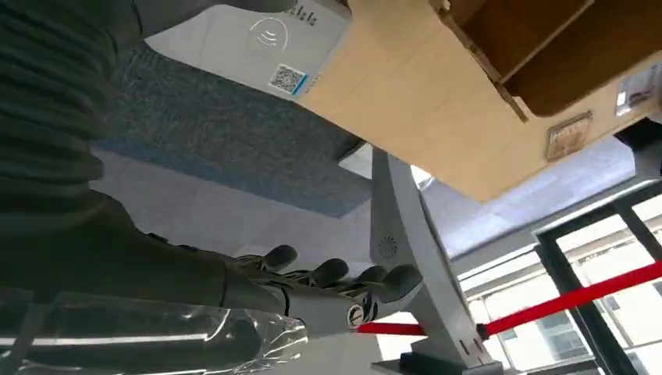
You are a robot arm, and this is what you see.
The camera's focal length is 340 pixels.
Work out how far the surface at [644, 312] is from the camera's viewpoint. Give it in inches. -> 102in
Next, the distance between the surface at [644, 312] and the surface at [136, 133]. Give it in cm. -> 362cm
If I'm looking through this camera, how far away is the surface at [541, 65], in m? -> 0.19m
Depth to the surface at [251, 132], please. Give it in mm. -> 1394mm
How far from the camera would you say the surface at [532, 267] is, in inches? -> 133in
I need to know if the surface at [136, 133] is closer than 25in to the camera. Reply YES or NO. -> NO
